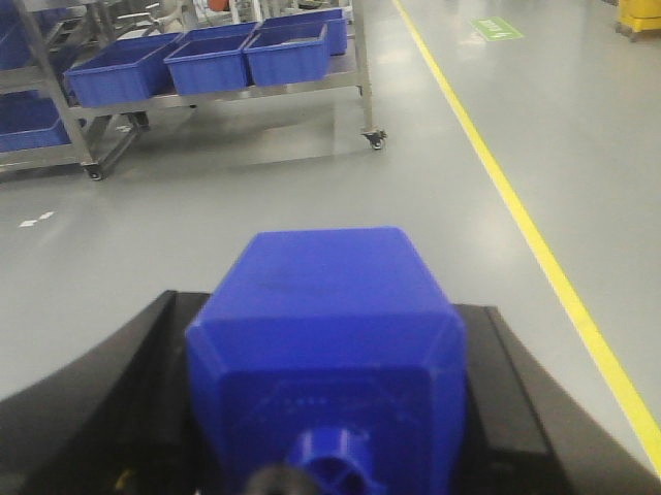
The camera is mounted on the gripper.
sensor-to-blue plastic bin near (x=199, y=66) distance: 218.4 cm.
